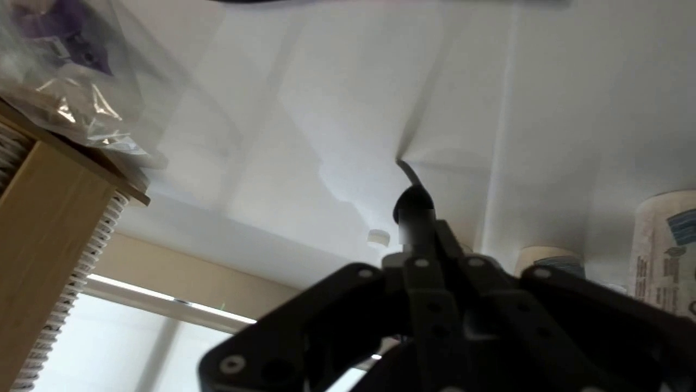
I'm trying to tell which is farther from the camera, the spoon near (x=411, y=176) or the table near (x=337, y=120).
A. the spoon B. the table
A.
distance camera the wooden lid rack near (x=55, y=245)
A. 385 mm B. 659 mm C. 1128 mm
A.
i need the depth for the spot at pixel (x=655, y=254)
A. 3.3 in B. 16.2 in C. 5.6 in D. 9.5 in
D.
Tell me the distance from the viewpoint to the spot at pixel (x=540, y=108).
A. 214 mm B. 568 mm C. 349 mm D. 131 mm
A.
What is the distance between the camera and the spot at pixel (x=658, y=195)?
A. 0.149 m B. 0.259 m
B.
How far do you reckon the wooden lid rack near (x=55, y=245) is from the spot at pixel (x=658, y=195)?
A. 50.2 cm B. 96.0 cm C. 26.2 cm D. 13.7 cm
A.
